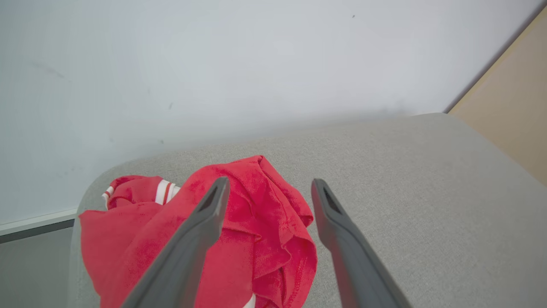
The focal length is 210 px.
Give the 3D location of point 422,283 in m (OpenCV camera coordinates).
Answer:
(0.192, 0.145, 0.262)

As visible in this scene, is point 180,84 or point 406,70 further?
point 406,70

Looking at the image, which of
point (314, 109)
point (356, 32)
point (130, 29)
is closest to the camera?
point (130, 29)

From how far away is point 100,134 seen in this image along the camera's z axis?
37.3 centimetres

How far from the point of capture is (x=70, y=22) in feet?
0.81

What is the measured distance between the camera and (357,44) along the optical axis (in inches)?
16.53

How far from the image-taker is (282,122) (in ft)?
1.70

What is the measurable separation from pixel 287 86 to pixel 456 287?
17.04 inches

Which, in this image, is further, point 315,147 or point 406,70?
point 406,70

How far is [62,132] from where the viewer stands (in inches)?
13.52

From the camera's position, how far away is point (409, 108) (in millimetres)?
672

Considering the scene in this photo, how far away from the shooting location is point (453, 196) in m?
0.38

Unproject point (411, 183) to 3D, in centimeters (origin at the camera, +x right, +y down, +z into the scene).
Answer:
(25.5, 2.3, 38.1)

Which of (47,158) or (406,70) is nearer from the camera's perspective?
(47,158)

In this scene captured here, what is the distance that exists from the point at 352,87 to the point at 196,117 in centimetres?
37.1

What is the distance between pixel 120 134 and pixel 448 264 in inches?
22.84

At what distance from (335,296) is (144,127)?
0.42 meters

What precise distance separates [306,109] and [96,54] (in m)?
0.40

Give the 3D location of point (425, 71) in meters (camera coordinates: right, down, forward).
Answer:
(0.420, -0.273, 0.560)

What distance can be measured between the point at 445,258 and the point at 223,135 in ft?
1.50

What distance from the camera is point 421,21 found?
427 mm

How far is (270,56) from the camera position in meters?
0.38

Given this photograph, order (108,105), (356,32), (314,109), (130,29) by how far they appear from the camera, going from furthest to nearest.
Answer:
(314,109) > (356,32) > (108,105) > (130,29)
